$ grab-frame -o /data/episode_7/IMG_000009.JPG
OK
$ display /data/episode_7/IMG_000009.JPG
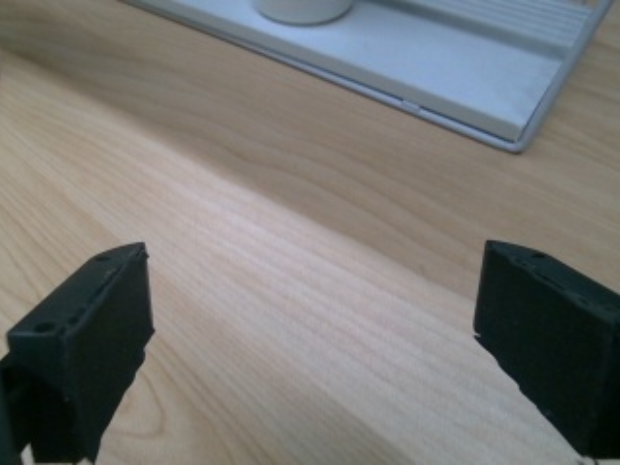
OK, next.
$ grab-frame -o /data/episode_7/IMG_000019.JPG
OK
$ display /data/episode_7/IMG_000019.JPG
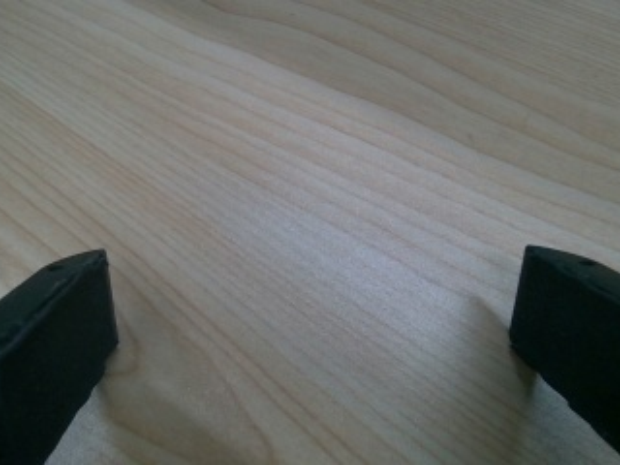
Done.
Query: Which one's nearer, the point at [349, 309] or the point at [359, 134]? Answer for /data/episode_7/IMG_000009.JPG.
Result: point at [349, 309]
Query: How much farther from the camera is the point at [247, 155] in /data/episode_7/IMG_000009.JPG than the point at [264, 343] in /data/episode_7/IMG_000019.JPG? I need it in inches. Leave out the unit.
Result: 4.3
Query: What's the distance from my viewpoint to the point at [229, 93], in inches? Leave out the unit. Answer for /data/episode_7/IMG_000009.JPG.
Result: 9.3
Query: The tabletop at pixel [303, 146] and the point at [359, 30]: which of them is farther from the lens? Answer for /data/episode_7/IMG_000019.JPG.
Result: point at [359, 30]
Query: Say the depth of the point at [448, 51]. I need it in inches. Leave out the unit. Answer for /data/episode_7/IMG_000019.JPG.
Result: 5.8
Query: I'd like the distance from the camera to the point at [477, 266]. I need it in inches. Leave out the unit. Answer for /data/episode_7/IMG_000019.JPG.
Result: 4.3
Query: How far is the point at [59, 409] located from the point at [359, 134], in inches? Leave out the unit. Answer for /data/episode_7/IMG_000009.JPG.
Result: 7.5
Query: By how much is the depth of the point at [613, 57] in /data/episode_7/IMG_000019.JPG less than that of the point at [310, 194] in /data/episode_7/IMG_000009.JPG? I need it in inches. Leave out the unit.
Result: 1.7
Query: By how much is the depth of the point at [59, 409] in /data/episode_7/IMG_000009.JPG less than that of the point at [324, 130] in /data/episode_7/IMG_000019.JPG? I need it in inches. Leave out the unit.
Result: 2.7
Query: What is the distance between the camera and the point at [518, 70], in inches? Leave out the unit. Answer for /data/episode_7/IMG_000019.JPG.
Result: 5.7
